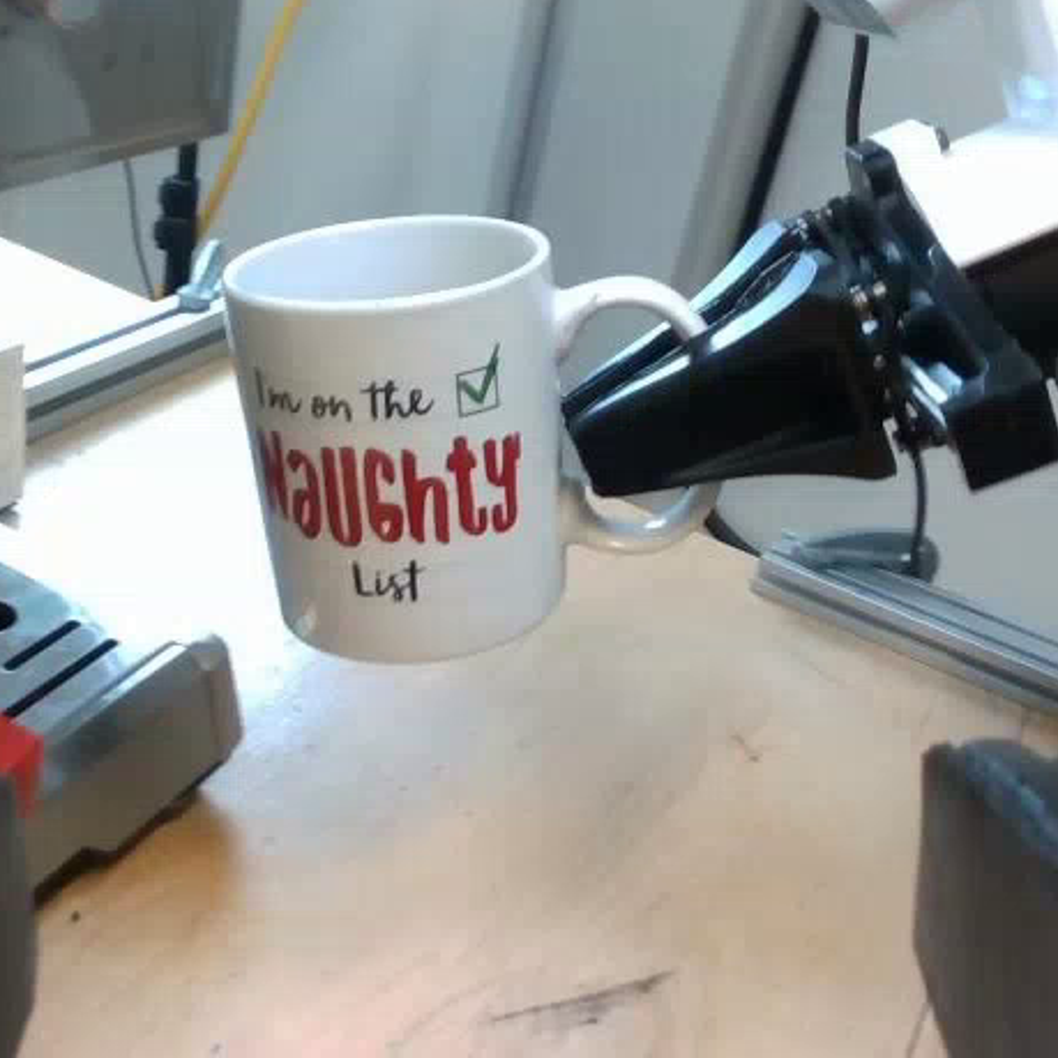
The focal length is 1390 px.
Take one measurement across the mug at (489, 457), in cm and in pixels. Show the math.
Actual size ~ 11.3 cm
Edges: (444, 216), (523, 633)
Apparent size = sqrt((523 - 444)**2 + (633 - 216)**2) = 424 px
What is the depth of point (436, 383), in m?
0.317
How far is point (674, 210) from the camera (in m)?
1.417
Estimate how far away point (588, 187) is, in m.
1.449
